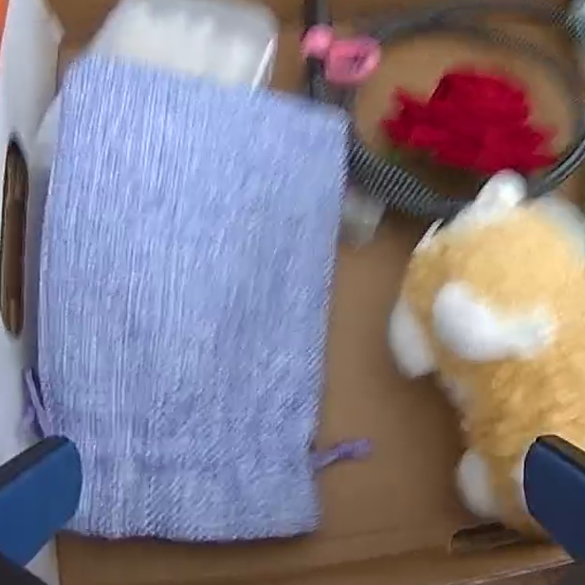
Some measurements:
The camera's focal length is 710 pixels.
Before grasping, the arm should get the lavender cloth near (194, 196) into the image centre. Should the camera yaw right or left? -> Left
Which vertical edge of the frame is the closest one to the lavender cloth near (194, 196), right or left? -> Left
